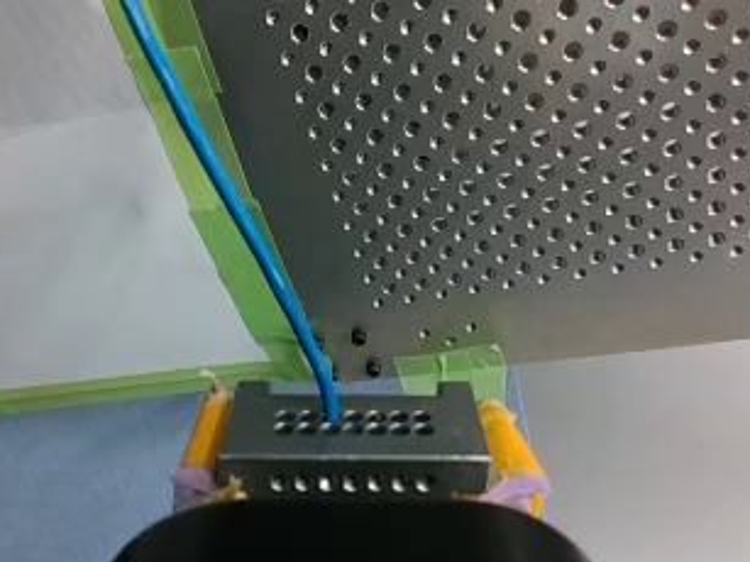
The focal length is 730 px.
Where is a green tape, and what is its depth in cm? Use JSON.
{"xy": [472, 365], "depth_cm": 48.3}
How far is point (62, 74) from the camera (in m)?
0.388
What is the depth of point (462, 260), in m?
0.428
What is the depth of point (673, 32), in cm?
32.8
